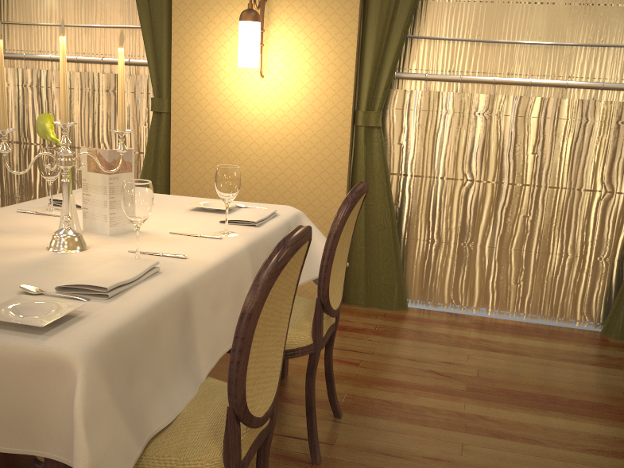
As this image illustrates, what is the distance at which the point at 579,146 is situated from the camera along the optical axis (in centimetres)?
387

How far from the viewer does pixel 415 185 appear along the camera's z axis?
4.10m

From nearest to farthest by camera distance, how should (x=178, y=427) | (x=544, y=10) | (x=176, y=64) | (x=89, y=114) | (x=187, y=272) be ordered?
(x=178, y=427) → (x=187, y=272) → (x=544, y=10) → (x=176, y=64) → (x=89, y=114)

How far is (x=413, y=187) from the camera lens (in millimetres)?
4102

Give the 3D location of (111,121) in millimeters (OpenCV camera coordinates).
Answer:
(-1275, -712, 4483)

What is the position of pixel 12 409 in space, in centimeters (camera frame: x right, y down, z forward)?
(-59, 35, 137)

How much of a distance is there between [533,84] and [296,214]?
1.75 metres

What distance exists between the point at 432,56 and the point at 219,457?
3007 mm

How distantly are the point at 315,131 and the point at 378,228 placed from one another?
654mm

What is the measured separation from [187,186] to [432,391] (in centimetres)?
200

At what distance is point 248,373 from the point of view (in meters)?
1.48

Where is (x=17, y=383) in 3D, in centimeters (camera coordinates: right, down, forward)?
(-57, 29, 135)

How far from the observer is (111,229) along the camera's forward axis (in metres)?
2.25

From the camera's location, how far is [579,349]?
12.0 feet

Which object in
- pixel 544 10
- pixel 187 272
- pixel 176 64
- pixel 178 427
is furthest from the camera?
pixel 176 64

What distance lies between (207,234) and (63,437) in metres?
1.07

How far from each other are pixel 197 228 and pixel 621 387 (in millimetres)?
2083

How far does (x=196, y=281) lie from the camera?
1.87 meters

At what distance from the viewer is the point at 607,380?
10.8 ft

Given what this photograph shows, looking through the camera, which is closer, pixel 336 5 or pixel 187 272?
pixel 187 272

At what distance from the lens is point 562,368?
3390 mm

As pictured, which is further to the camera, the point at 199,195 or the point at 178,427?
the point at 199,195

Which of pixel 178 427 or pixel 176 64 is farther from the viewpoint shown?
pixel 176 64
